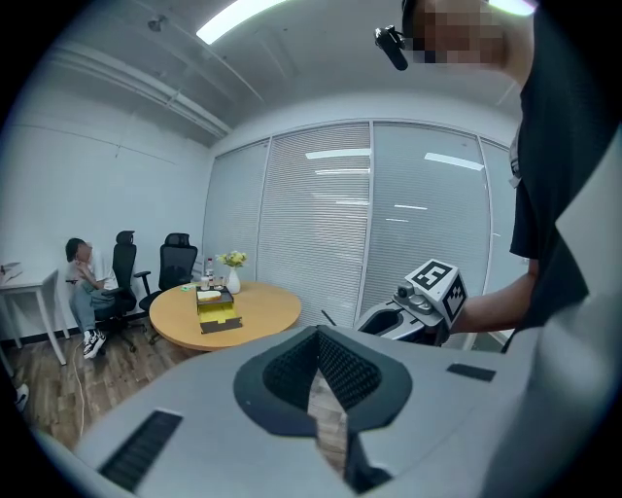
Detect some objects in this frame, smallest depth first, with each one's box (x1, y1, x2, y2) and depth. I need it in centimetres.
- yellow and black box: [196, 287, 242, 334]; 68.0 cm
- white flower vase: [226, 267, 241, 295]; 99.5 cm
- yellow flower bouquet: [217, 251, 247, 267]; 102.2 cm
- plastic bottle: [205, 258, 214, 288]; 109.9 cm

